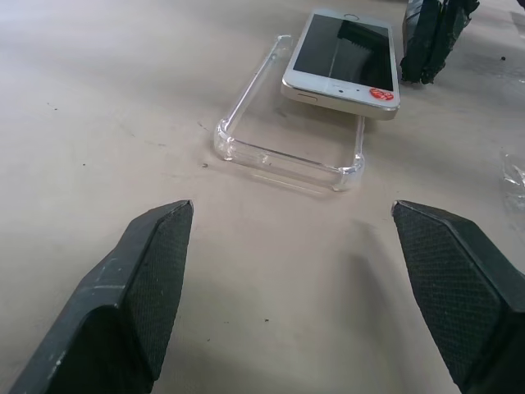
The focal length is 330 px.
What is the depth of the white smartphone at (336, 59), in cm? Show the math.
True span: about 5.4 cm
Edges: (295, 50), (396, 73)
Apparent span = sqrt((396 - 295)^2 + (73 - 50)^2) = 104 px
Distance from the camera = focal length * true span / apparent span = 330 * 5.4 / 104 = 17.1 cm
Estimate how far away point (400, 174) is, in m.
0.139
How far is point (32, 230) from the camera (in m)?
0.101
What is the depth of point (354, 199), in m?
0.128
